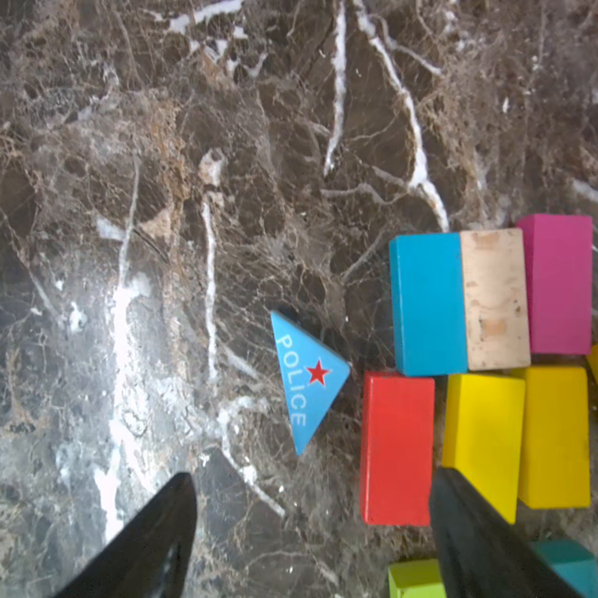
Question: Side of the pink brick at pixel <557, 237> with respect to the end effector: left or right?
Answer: Right, no doubt.

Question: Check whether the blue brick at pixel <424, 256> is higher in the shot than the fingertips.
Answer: Yes.

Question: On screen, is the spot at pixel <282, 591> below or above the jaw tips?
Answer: In the picture, the spot at pixel <282, 591> is below the jaw tips.

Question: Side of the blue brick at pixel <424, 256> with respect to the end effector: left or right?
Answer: Right, no doubt.

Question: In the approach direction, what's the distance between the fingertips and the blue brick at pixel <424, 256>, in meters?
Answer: Roughly 0.082 m ahead of the tips.

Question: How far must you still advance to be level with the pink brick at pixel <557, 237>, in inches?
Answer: Approximately 3.5 in.

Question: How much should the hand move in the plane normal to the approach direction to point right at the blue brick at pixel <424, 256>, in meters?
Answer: Shift 0.048 m to the right and 0.035 m up.

